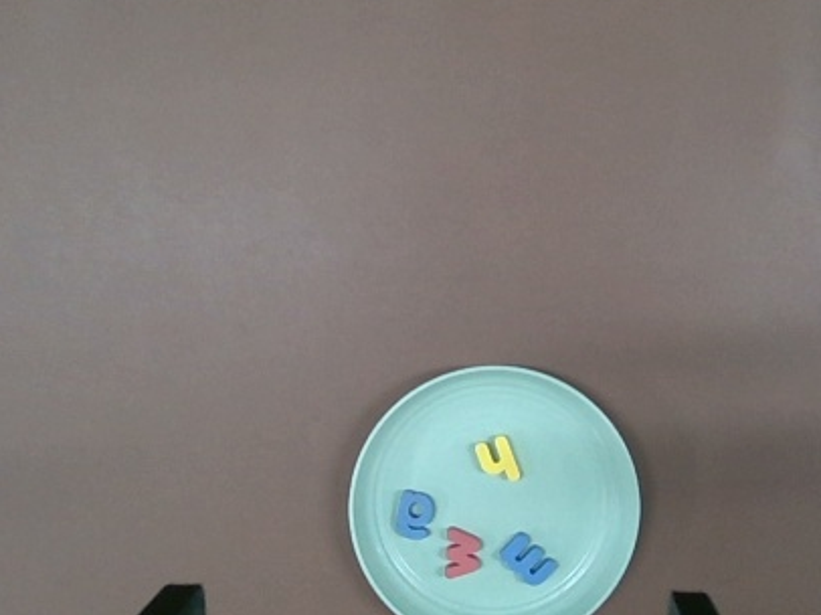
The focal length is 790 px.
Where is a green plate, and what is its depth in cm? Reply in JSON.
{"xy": [551, 516], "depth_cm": 56.1}
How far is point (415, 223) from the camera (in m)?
0.551
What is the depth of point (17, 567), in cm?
55.5
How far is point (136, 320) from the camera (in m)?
0.548
